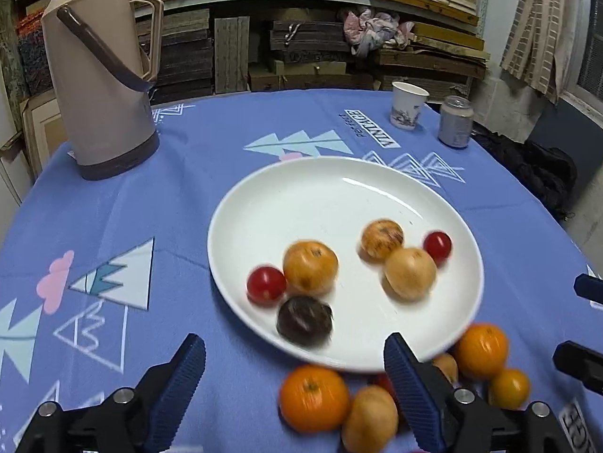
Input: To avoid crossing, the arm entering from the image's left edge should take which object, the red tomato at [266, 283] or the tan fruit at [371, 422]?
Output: the red tomato
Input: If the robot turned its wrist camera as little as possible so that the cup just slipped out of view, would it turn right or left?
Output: left
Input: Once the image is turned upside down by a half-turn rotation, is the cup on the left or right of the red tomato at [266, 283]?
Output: left
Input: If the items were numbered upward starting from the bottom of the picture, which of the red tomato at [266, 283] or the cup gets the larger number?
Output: the cup
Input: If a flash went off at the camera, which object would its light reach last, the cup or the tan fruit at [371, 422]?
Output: the cup
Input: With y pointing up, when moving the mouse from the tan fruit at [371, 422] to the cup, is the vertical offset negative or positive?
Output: positive
